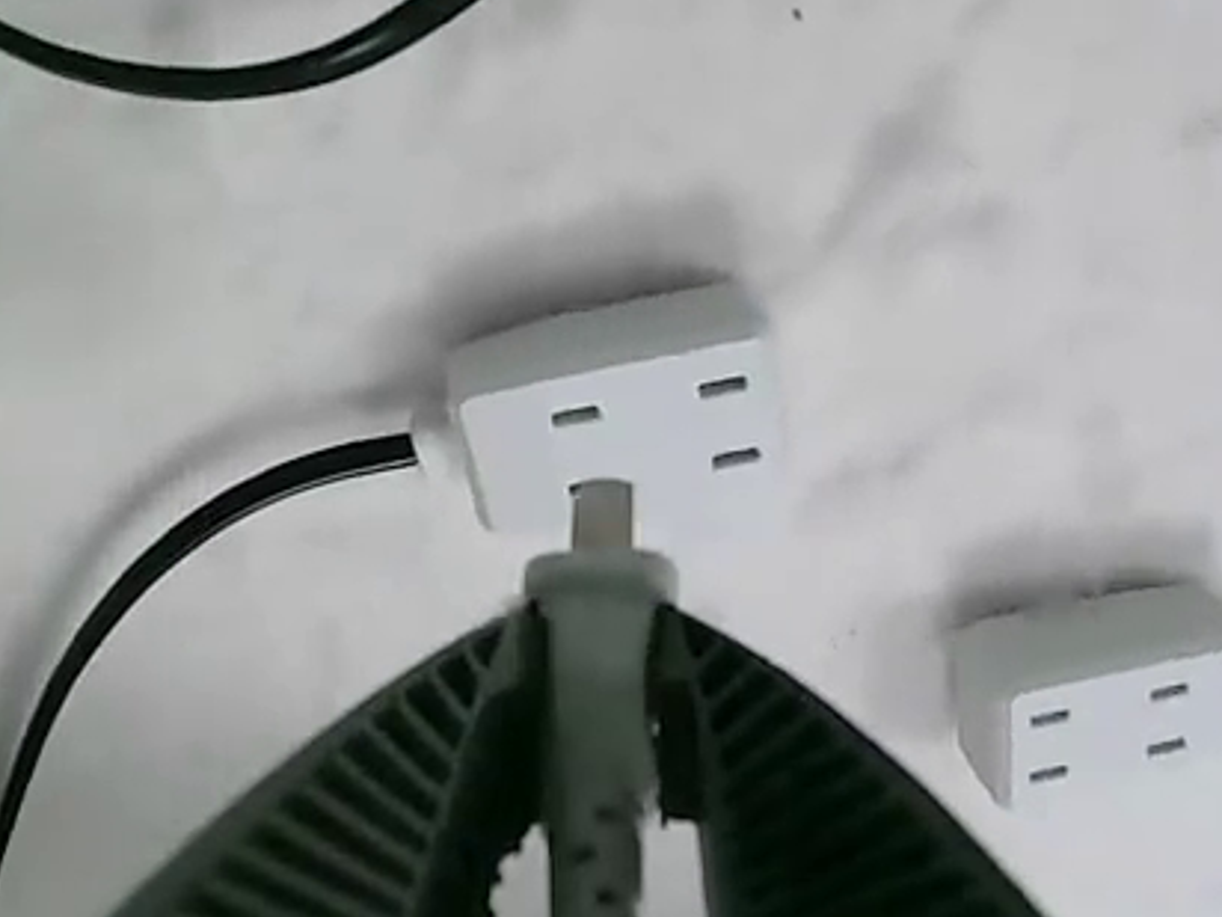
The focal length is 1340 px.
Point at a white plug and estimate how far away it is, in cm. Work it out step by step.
Pixel: (1095, 692)
Edge pixels: (1093, 600), (1135, 782)
Span in pixels = sqrt((1135 - 1093)^2 + (782 - 600)^2) = 187 px
Real span: about 3.2 cm
Depth = focal length * real span / span in pixels = 1340 * 3.2 / 187 = 22.9 cm
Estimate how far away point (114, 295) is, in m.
0.201
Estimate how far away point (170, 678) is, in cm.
23.0
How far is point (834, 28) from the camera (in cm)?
19.0
